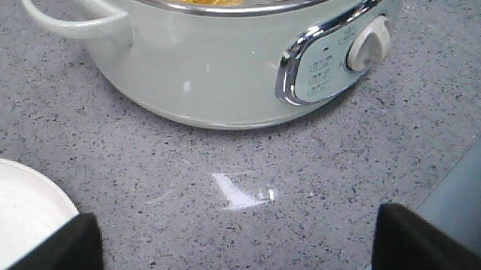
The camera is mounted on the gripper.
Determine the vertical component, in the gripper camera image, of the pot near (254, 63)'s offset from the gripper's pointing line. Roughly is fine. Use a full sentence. In the tool frame, the pot near (254, 63)'s up/down displacement from the approach line is 4mm up.
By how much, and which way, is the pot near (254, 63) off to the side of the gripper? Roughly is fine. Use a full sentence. Taken left-right from the claw, the pot near (254, 63) is located 13mm to the right.
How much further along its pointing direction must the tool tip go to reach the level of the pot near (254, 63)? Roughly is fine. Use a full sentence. Looking down the gripper's axis, the fingertips are behind the pot near (254, 63) by 170mm.
